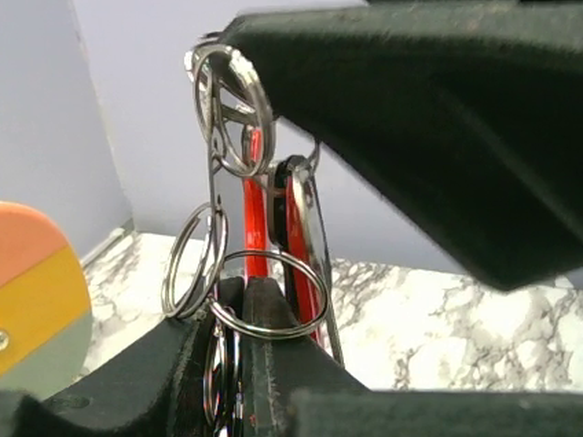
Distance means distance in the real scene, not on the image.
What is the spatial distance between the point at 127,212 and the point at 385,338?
21.24 inches

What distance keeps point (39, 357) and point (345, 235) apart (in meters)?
0.43

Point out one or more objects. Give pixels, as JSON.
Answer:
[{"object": "rings", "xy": [226, 329]}]

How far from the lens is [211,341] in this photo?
11.2 centimetres

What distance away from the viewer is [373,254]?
831 millimetres

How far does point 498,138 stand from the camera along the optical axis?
104 millimetres

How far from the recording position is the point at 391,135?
0.357 feet

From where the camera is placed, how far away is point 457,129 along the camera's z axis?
0.10 m

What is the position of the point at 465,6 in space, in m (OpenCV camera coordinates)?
(0.027, -0.033, 0.093)

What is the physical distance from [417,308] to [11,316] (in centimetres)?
44.0

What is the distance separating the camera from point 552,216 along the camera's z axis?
0.11 m

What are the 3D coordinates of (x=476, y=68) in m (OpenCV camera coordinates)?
(0.029, -0.024, 0.094)

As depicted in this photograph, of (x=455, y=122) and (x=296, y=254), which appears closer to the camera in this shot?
(x=455, y=122)

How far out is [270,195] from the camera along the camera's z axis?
0.12m

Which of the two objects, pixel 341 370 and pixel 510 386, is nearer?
pixel 341 370

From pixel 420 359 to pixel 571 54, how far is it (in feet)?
1.90

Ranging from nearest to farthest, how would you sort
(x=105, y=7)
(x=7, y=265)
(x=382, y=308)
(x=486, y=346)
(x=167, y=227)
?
(x=7, y=265) < (x=486, y=346) < (x=382, y=308) < (x=105, y=7) < (x=167, y=227)

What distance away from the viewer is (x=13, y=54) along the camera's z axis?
76.1 centimetres
